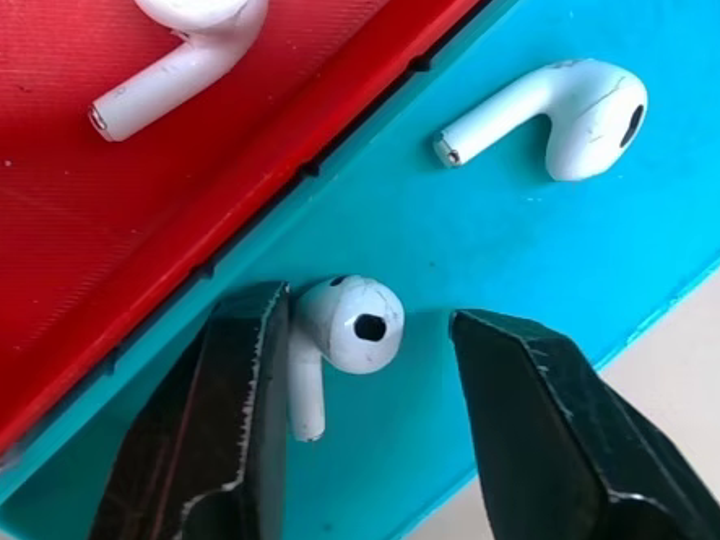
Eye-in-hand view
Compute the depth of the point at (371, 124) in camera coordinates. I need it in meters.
0.07 meters
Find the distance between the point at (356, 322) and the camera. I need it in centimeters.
9 centimeters
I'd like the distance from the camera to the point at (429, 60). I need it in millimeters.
73 millimeters
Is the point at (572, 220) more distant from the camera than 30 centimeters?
No
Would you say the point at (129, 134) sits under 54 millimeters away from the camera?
No
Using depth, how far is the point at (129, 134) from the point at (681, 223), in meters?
0.09 meters
